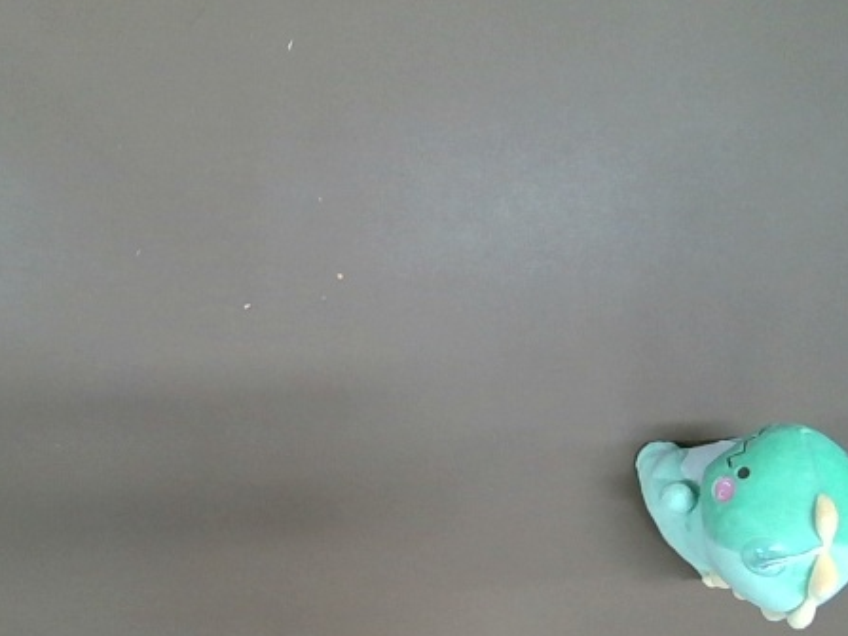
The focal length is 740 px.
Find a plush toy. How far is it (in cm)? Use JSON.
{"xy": [769, 509], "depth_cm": 46.0}
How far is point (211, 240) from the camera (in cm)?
59.9
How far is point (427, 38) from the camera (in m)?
0.565
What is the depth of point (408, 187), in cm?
58.7
